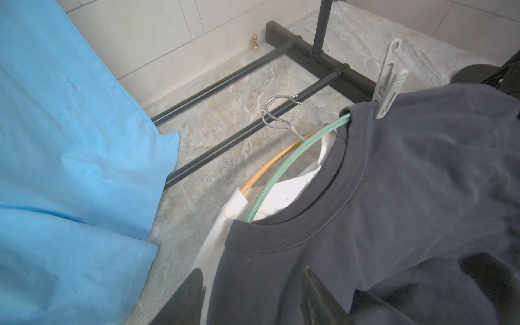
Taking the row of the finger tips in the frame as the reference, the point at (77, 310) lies below it.
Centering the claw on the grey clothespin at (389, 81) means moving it 148mm to the right and 80mm up.
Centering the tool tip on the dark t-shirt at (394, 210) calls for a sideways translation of 130mm to the right.
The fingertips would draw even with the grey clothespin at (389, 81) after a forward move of 154mm.
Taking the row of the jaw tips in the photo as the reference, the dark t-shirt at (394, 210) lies above it.
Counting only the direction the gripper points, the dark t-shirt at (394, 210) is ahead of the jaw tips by 71mm.
